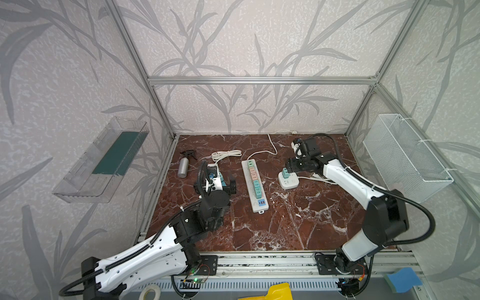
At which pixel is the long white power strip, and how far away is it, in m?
(259, 205), 0.897 m
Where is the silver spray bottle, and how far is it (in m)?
(182, 170), 1.024 m
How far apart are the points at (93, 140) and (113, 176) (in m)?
0.190
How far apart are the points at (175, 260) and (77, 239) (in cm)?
33.1
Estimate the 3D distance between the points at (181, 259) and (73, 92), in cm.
64.7
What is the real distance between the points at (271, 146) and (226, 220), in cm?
52.3
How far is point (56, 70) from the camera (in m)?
0.538
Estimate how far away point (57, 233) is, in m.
0.547
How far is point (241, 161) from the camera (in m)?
1.082
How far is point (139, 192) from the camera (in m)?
0.939
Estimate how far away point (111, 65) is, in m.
0.754
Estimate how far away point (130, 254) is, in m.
0.443
